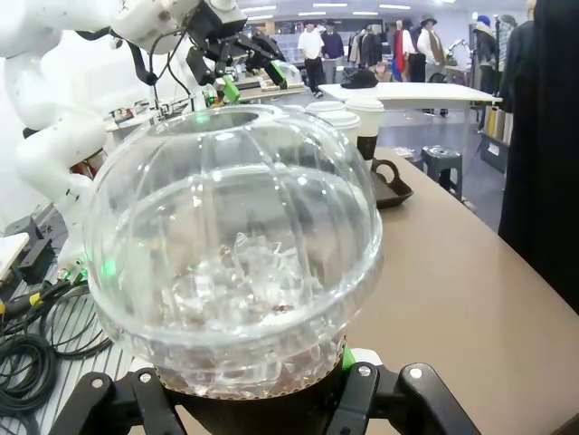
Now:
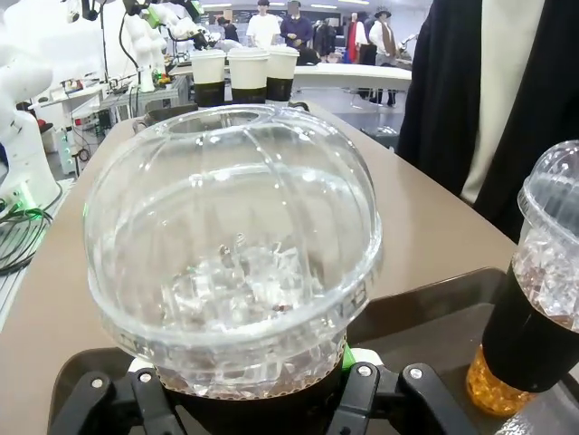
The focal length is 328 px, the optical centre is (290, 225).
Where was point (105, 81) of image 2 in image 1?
[155, 107]
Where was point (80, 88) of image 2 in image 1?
[131, 116]
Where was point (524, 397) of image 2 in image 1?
out of view
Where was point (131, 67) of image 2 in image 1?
[182, 92]
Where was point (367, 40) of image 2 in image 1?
[415, 49]
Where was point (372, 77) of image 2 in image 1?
[433, 99]
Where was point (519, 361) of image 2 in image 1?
out of view
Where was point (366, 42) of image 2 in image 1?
[414, 51]
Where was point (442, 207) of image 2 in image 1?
[550, 313]
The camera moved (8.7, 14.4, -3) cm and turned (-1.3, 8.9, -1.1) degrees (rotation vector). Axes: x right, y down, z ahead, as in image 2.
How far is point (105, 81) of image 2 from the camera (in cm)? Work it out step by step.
Match in image 1: (155, 107)
Lens distortion: too large to triangulate
Estimated depth: about 213.4 cm
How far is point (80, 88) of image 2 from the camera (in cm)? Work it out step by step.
Match in image 1: (131, 116)
Lens distortion: too large to triangulate
Estimated depth: about 189.7 cm
